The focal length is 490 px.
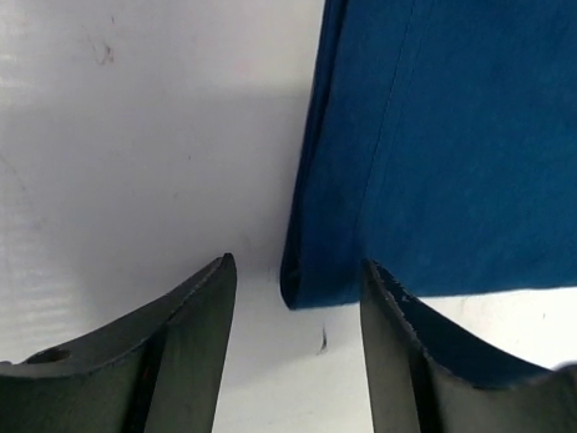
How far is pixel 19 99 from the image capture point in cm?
11.4

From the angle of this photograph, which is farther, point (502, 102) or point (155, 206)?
point (502, 102)

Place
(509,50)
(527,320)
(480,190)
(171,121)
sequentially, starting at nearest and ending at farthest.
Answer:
(171,121), (509,50), (480,190), (527,320)

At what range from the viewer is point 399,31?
0.447 ft

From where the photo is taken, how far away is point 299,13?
0.418 feet

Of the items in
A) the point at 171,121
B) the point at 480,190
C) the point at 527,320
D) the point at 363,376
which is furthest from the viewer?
the point at 527,320

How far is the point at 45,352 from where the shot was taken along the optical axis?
7.9 cm

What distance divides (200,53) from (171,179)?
0.113ft

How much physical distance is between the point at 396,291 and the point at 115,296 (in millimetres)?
82

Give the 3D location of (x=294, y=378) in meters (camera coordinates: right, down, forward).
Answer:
(0.003, 0.062, 0.186)

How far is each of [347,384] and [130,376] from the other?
14.2 centimetres

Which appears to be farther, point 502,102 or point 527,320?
point 527,320

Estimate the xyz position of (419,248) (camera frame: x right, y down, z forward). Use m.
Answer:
(0.047, 0.012, 0.173)

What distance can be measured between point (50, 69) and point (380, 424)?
108 mm

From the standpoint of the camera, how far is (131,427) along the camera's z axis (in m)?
0.073

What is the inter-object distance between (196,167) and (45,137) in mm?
37

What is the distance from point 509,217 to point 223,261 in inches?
4.36

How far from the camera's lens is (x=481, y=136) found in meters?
0.161

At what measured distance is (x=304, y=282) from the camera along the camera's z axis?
0.506ft

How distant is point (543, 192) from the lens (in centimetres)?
18.2

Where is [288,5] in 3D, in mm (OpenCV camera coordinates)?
(0, -55, 126)

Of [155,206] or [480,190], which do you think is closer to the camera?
[155,206]

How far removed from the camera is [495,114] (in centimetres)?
15.9
